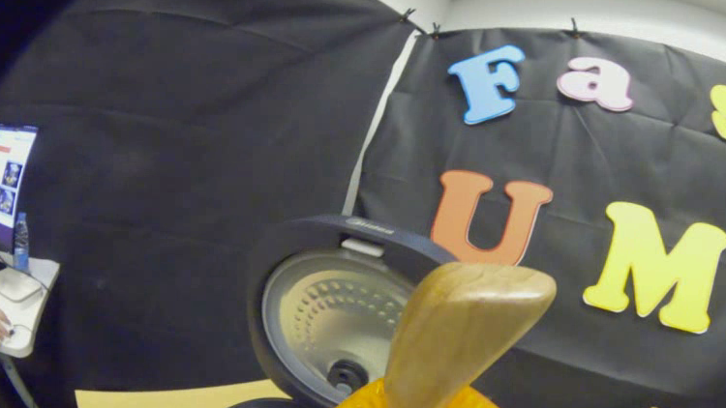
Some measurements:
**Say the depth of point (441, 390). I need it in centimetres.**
7.7 cm

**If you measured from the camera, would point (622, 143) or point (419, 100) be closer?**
point (622, 143)

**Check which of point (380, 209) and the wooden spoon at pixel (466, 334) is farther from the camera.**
point (380, 209)

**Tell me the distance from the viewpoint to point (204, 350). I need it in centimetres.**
96.9 cm

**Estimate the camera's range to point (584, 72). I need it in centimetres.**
74.1 cm

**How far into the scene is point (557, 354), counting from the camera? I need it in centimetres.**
55.6 cm

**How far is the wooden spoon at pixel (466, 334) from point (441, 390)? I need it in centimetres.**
2.5 cm

